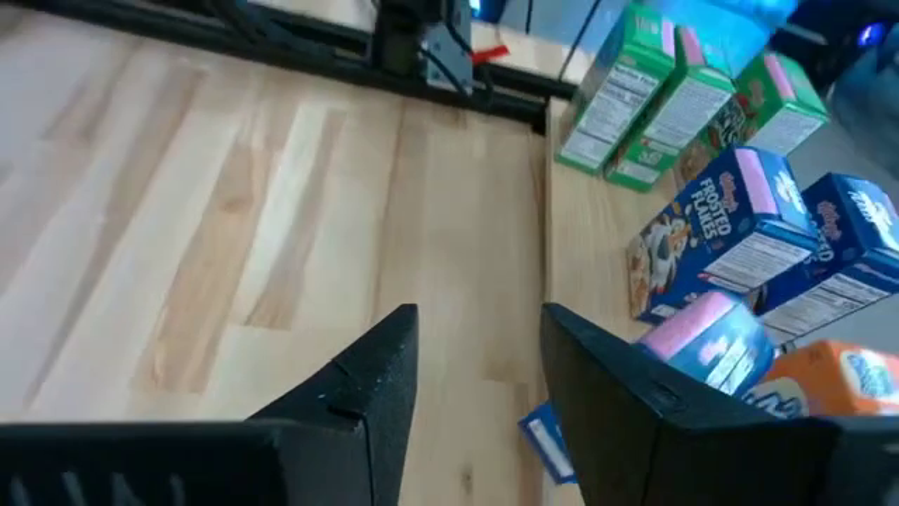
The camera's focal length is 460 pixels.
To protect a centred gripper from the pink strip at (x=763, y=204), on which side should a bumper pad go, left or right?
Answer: right
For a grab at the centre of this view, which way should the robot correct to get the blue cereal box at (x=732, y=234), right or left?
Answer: right
